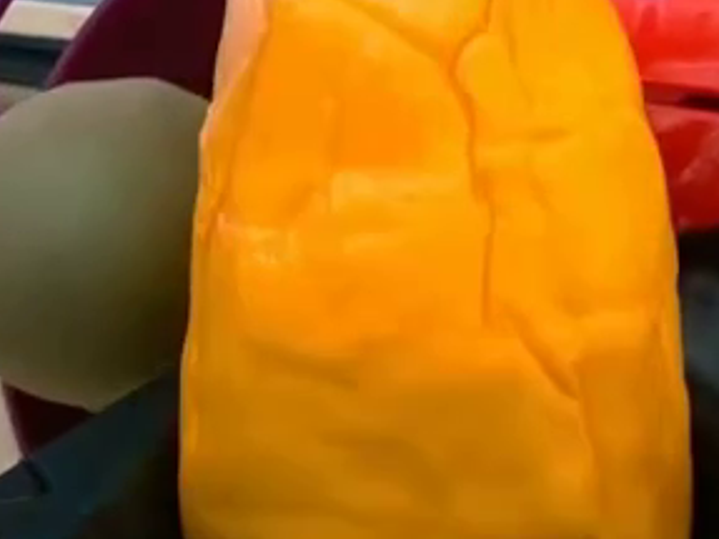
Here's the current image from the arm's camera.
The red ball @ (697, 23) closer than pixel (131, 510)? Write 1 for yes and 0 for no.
0
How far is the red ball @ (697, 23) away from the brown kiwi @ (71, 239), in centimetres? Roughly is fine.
Around 9 centimetres, point to point.
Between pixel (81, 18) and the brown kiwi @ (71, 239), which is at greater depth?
The more distant is pixel (81, 18).
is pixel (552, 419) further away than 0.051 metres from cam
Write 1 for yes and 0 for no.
1
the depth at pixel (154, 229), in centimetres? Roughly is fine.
11 centimetres, roughly.
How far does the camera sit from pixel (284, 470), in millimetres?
About 74 millimetres from the camera.
